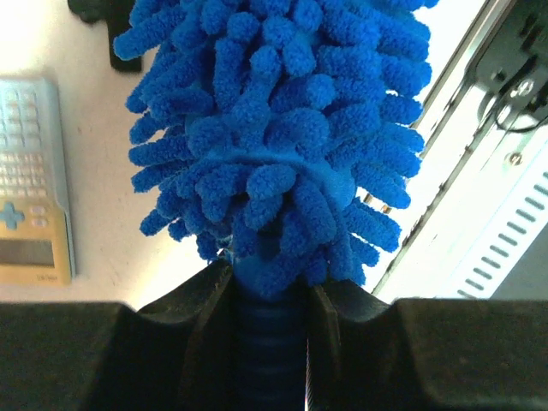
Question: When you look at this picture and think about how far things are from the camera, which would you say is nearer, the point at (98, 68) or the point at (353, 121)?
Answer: point at (353, 121)

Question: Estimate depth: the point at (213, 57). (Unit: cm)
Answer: 9.9

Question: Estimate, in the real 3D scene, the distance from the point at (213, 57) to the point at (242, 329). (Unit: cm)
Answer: 8.2

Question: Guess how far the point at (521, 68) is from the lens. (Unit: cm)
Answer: 23.1

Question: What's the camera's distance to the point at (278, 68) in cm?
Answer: 9.1

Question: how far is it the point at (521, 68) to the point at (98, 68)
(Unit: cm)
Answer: 30.3

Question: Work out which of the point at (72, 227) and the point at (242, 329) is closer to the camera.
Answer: point at (242, 329)

